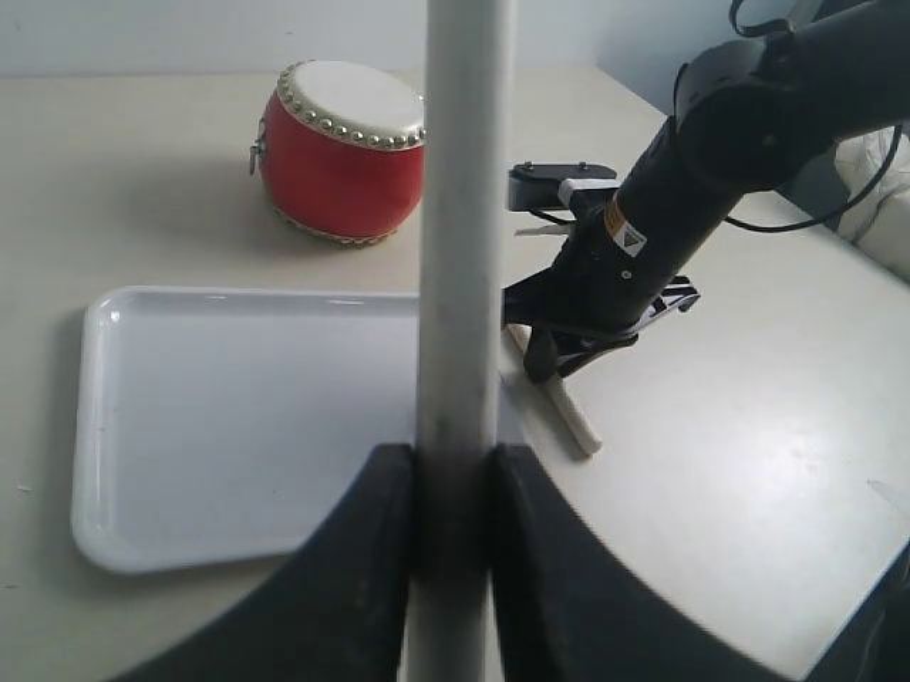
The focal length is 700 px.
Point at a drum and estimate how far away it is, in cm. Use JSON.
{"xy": [343, 149], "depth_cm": 51.1}
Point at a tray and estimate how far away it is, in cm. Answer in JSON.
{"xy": [243, 412], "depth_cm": 41.5}
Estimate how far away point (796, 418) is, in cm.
56.7
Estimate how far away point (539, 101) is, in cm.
91.4
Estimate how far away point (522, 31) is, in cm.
94.7
